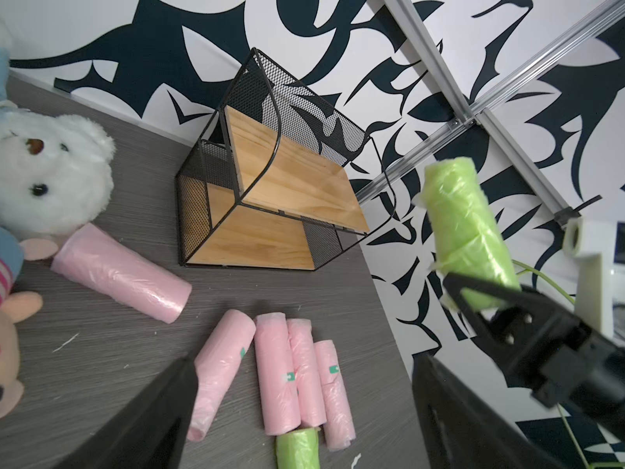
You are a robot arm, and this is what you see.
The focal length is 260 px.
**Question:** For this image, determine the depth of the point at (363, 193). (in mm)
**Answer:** 924

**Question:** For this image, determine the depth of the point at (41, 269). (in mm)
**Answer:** 265

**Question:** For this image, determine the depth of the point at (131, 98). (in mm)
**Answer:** 428

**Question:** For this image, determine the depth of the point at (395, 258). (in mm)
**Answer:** 828

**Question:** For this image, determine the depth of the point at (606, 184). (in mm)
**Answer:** 561

